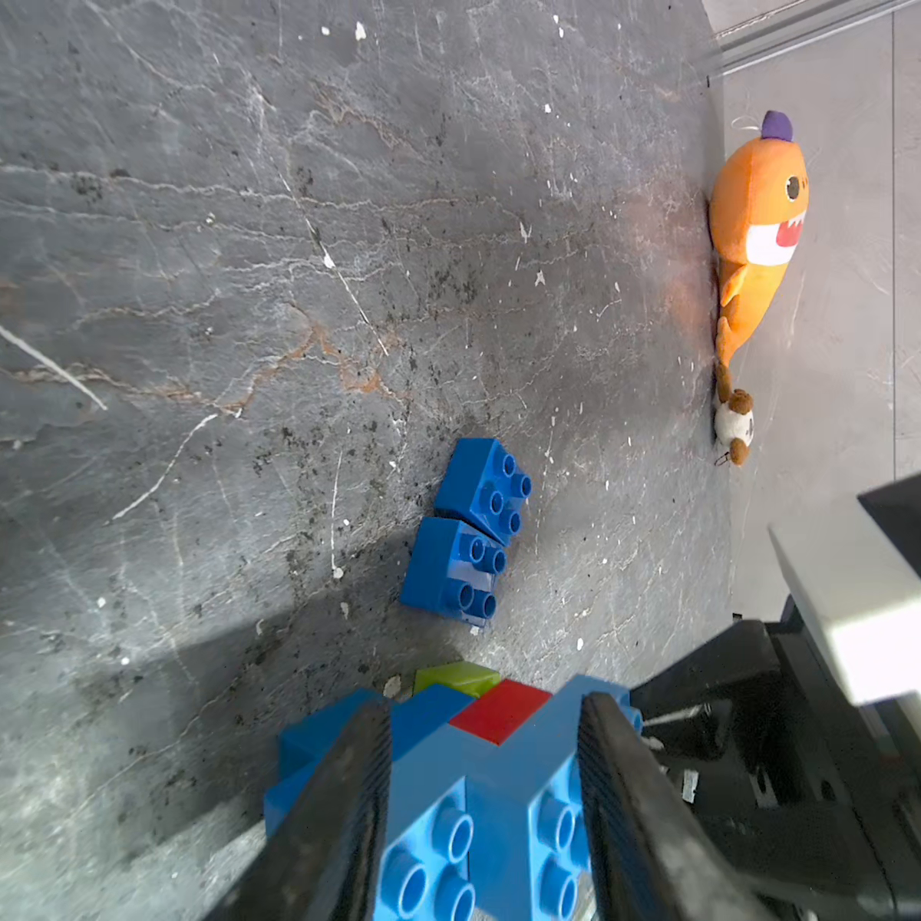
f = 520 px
Query: Could you estimate how far the small square blue brick at (483,493) is from the fingertips of the gripper, in cm? Digits only.
Result: 10.7
